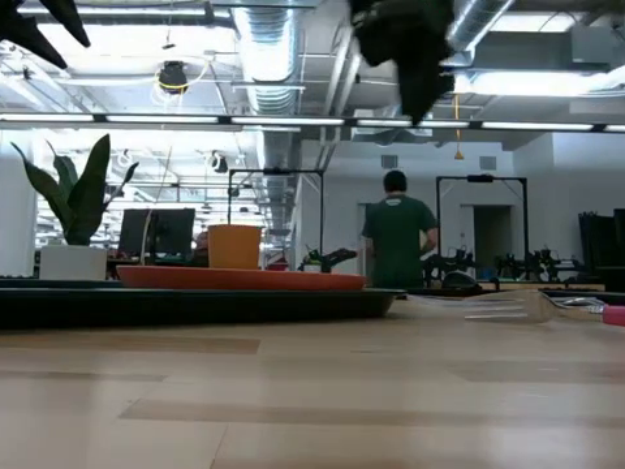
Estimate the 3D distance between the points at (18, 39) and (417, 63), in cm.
46.6
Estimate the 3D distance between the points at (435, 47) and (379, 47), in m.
0.09
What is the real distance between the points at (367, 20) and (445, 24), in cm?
8.9
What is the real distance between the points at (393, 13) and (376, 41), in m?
0.09
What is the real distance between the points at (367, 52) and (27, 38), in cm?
41.5
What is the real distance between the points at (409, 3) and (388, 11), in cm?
2.1
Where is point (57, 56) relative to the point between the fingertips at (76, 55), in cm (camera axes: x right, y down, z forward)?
-2.4, 0.0, 0.3
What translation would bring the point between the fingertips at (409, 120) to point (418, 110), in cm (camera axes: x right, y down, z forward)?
1.7, -1.8, 1.9
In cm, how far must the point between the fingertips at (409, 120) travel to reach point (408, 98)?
3.3
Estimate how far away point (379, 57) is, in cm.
55.4
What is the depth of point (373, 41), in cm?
52.0
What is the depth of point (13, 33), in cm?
49.8
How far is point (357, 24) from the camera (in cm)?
51.4
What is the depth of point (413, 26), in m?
0.46
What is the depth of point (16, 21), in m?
0.51
